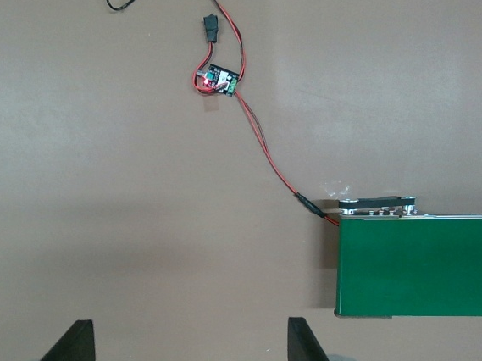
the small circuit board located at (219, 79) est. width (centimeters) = 3.3
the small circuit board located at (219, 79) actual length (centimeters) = 5.0
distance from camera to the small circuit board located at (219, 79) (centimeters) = 50.7
